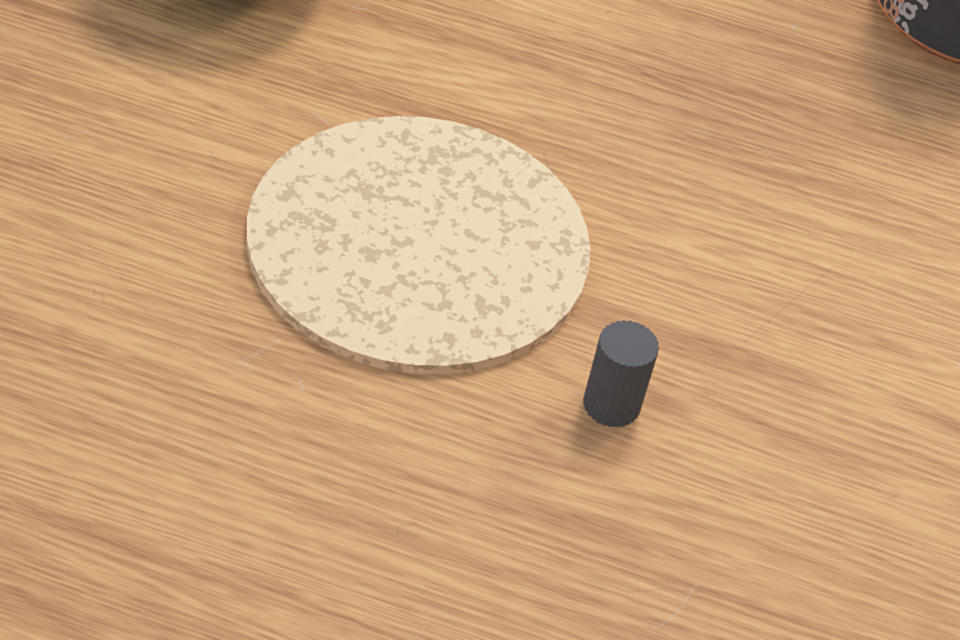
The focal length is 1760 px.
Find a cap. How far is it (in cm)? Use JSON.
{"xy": [620, 373], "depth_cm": 48.1}
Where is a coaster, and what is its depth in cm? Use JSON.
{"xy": [417, 245], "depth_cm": 53.0}
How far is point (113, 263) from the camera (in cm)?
51.6
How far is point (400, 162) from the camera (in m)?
0.553
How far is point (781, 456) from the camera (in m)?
0.499
